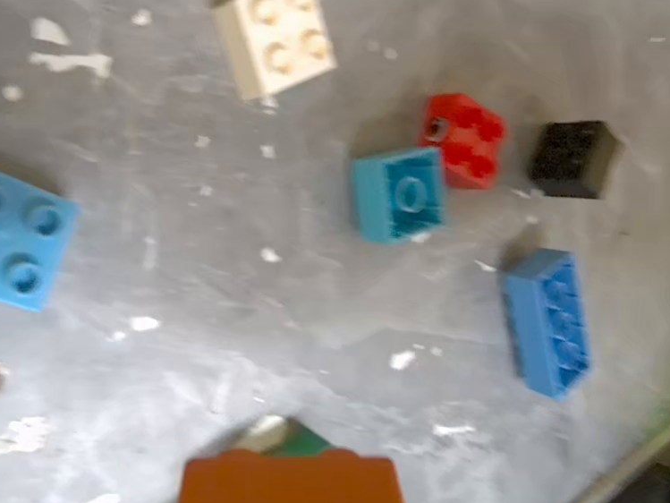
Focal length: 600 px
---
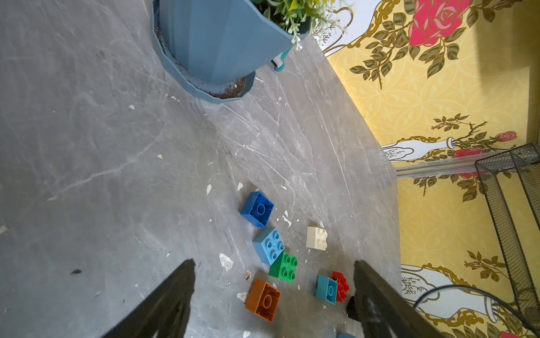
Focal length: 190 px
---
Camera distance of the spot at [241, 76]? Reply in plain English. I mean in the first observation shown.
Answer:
The camera is separated from the spot at [241, 76] by 21.1 cm.
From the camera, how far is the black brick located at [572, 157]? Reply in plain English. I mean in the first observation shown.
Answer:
Along the camera's viewing axis, the black brick located at [572, 157] is 30.6 cm out.
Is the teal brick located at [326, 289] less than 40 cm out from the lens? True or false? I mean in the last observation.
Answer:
true
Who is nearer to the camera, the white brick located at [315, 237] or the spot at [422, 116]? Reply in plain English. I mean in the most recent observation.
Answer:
Looking at the white brick located at [315, 237] and the spot at [422, 116], what sits nearer the lens is the white brick located at [315, 237].
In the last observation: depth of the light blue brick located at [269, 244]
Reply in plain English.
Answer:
The camera sees the light blue brick located at [269, 244] at a depth of 24.2 cm.
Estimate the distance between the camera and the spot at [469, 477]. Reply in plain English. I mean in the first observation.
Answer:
The spot at [469, 477] appears at a camera distance of 31.7 cm.
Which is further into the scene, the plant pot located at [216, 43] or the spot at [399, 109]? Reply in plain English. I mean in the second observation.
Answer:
Measured from the camera, the farther of the plant pot located at [216, 43] and the spot at [399, 109] is the spot at [399, 109].
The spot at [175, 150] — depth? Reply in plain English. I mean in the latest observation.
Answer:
Measured from the camera, the spot at [175, 150] is 20.0 cm away.
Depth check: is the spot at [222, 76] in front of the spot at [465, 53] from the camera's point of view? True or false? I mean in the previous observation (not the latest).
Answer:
true
